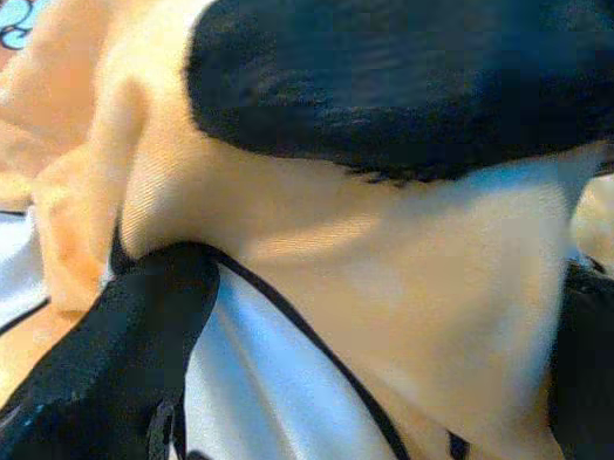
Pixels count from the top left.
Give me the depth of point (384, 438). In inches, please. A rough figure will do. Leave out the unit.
4
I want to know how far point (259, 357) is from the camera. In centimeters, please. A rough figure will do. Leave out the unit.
10
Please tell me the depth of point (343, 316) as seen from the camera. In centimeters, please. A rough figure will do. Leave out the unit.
9
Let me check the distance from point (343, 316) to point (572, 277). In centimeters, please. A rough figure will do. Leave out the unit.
4
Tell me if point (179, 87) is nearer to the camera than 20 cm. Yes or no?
Yes
